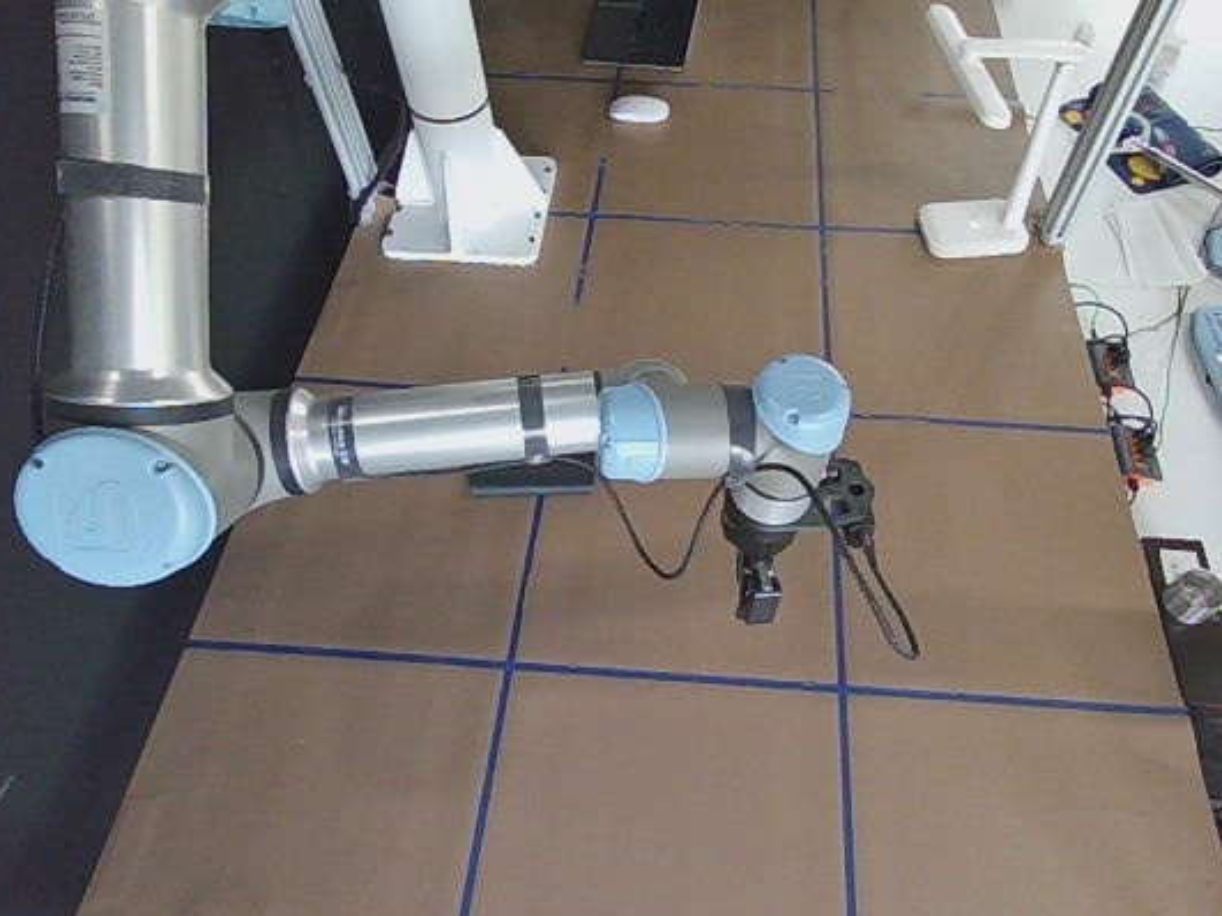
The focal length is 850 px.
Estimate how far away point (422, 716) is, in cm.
98.8
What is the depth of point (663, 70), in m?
1.730
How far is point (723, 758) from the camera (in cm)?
96.1
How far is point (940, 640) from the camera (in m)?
1.040
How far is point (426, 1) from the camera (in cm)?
112.5
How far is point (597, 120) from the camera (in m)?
1.636
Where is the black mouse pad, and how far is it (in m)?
(528, 477), 1.151 m
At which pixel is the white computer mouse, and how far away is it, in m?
(638, 109), 1.631 m
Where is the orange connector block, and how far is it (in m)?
(1131, 426), 1.300 m
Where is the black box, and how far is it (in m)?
(1204, 657), 1.068 m
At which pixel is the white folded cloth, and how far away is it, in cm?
(1149, 242), 158.3 cm
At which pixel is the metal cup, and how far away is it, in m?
(1193, 597), 1.084 m
